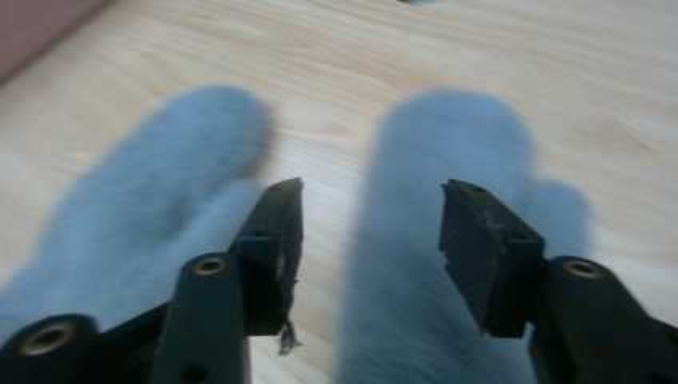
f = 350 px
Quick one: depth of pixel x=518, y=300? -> 6.7 centimeters
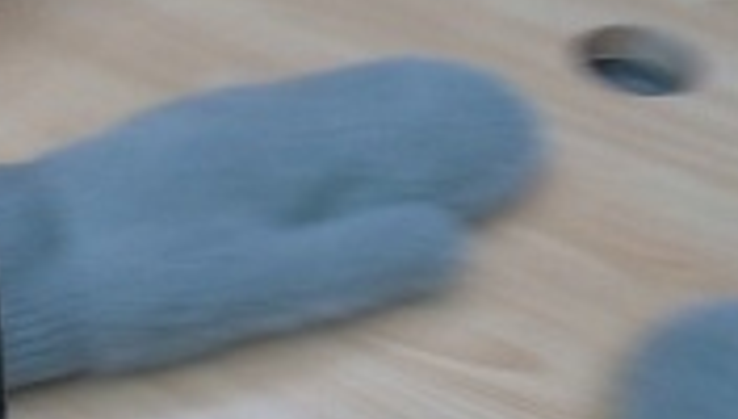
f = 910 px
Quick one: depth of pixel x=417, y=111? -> 30.0 centimeters
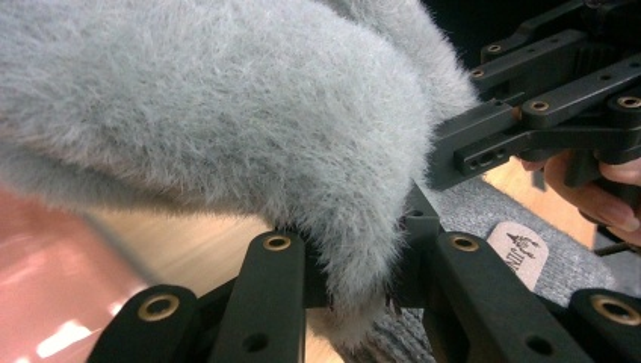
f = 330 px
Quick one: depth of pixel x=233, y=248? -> 29.1 centimeters
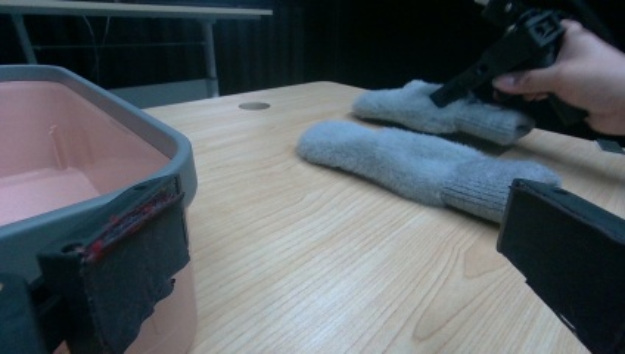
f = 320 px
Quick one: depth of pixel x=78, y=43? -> 139.8 centimeters
